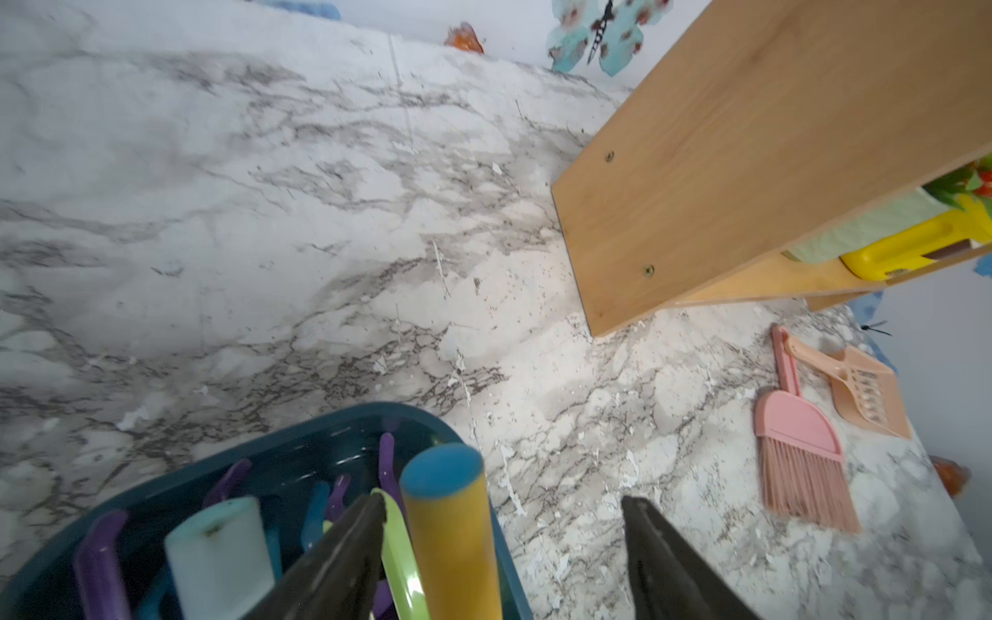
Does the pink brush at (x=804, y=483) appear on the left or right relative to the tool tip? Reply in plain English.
Right, as far as I can tell.

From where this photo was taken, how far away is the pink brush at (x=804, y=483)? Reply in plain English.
Roughly 33.1 cm.

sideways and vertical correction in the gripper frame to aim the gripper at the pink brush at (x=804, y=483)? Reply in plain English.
Move 28.9 cm to the right and 19.5 cm down.

